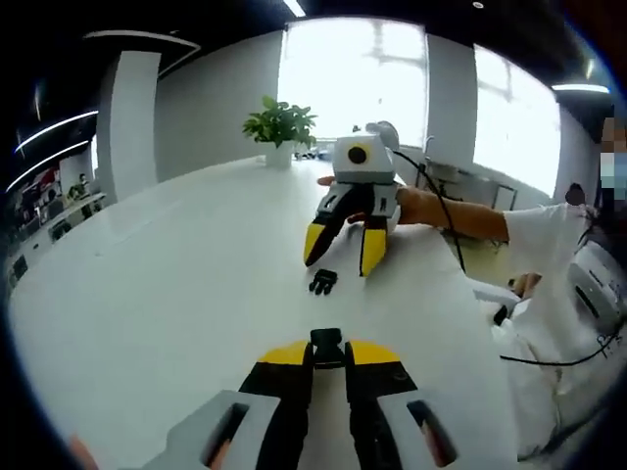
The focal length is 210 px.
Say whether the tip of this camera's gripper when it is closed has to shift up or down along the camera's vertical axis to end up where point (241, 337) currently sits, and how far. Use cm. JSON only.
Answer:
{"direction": "down", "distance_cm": 2.0}

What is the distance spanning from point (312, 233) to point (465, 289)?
191mm

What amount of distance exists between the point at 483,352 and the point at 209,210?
50.3 centimetres

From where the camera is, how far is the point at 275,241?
28.2cm

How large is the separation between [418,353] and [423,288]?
0.280ft

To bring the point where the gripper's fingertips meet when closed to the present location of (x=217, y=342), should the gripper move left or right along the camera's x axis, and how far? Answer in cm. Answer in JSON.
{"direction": "left", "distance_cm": 8.0}

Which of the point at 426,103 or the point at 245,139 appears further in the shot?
the point at 245,139

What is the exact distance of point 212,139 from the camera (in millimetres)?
2252

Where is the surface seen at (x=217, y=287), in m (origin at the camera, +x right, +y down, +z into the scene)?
(-0.108, 0.041, 0.192)

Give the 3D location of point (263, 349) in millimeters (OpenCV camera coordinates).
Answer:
(-44, 75, 136)

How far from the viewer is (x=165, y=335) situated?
0.130 meters

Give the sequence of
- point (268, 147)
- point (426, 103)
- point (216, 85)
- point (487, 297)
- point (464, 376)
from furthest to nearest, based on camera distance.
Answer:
point (216, 85) → point (426, 103) → point (268, 147) → point (487, 297) → point (464, 376)

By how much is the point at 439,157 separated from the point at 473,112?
775 millimetres

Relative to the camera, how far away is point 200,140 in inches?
89.57

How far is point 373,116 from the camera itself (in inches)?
76.09

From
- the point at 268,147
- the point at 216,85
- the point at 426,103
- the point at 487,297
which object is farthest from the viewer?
the point at 216,85

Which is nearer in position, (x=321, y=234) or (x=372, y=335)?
(x=372, y=335)

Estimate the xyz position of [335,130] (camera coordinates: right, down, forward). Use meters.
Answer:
(0.145, -1.326, 2.090)

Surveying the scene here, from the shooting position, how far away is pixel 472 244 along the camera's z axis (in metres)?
1.907

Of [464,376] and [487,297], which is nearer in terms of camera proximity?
[464,376]

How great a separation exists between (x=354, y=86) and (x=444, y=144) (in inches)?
46.98

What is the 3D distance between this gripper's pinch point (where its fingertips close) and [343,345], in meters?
0.034

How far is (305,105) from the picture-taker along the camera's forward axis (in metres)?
1.984

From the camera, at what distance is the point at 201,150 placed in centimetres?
234.7

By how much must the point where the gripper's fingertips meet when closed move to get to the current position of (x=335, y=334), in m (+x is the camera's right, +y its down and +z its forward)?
(0.011, 0.008, 0.007)

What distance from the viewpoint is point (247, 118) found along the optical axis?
2072mm

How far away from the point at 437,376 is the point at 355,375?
0.296ft
